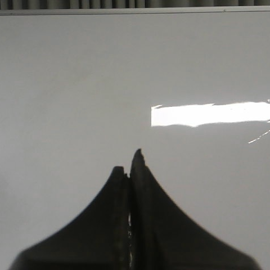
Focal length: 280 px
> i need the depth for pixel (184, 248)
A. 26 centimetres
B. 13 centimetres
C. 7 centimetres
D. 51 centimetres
C. 7 centimetres
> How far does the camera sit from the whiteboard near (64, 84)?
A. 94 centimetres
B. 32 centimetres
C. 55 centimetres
C. 55 centimetres
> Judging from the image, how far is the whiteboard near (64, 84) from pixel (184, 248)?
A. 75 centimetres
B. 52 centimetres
B. 52 centimetres
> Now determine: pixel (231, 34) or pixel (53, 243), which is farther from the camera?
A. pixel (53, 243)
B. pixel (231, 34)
B. pixel (231, 34)
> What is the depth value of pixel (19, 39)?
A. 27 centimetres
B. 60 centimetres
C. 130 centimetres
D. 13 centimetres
B. 60 centimetres
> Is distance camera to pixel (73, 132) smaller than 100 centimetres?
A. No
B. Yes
B. Yes
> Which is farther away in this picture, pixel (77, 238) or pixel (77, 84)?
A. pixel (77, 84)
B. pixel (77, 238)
A. pixel (77, 84)
